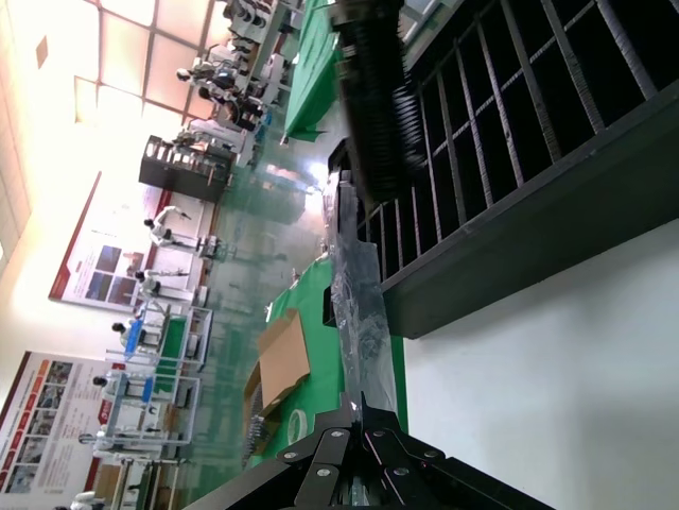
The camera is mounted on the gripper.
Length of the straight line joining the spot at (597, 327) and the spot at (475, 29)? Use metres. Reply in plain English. Straight-line distance, the spot at (597, 327) to the spot at (475, 29): 0.379 m.
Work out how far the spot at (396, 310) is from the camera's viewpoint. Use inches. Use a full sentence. The estimated depth of the spot at (396, 310) from the camera is 22.5 in.
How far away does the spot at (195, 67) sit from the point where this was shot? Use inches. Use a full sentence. Measured from the camera, the spot at (195, 67) is 220.5 in away.
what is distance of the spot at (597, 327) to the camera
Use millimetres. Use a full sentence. The distance between the lens and the spot at (597, 327) is 421 mm.
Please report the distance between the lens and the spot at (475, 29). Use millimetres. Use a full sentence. Seen from the camera, the spot at (475, 29) lies at a depth of 515 mm.
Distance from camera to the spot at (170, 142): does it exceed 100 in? Yes.
